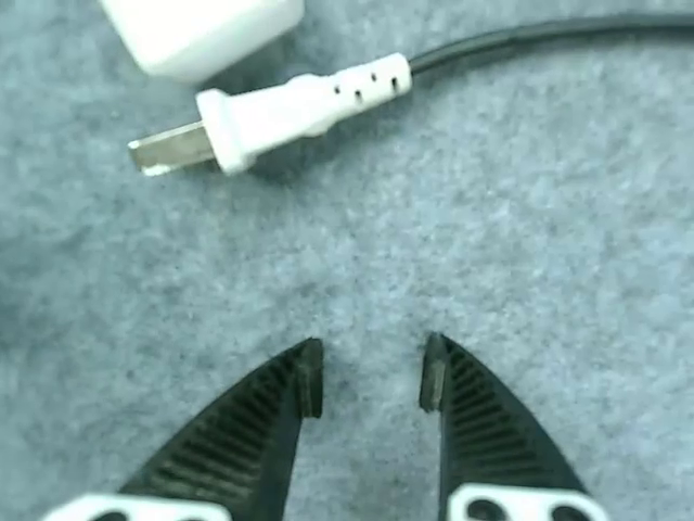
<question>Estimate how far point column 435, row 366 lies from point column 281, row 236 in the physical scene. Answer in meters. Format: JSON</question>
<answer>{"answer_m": 0.046}</answer>
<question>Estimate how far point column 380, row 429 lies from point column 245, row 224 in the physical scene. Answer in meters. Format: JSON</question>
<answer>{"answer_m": 0.064}</answer>
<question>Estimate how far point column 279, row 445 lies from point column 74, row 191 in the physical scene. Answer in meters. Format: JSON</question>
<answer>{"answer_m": 0.072}</answer>
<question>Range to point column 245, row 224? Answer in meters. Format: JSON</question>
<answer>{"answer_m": 0.111}</answer>
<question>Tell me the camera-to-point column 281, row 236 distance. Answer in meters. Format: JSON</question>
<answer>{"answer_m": 0.112}</answer>
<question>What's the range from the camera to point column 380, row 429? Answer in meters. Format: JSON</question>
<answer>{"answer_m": 0.129}</answer>
